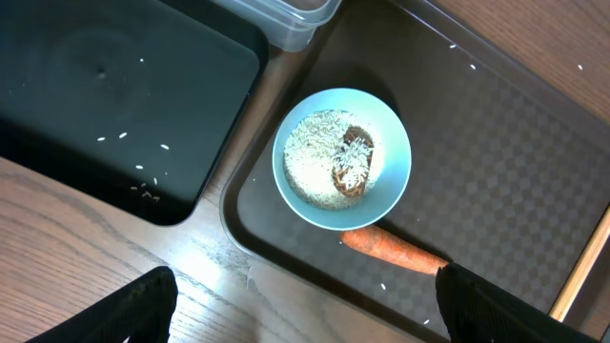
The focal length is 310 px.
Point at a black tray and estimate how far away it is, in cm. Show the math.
Pixel: (502, 204)
Edges: (353, 304), (503, 55)
Size in pixels = sqrt((503 - 353)**2 + (304 - 55)**2) = 291 px
Physical size ~ 30.5 cm
Depth = focal length * physical size / size in pixels = 310 * 30.5 / 291 = 32.5 cm
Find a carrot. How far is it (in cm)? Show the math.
Pixel: (372, 241)
Edges: (389, 262), (398, 238)
Size in pixels = sqrt((398 - 389)**2 + (262 - 238)**2) = 26 px
Physical size ~ 2.3 cm
Depth = focal length * physical size / size in pixels = 310 * 2.3 / 26 = 27.4 cm
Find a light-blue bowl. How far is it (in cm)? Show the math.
Pixel: (346, 99)
Edges: (342, 89), (342, 230)
Size in pixels = 230 - 89 = 141 px
Physical size ~ 12.2 cm
Depth = focal length * physical size / size in pixels = 310 * 12.2 / 141 = 26.8 cm
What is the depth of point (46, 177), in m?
0.28
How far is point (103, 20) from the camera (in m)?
0.28
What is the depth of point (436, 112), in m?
0.32
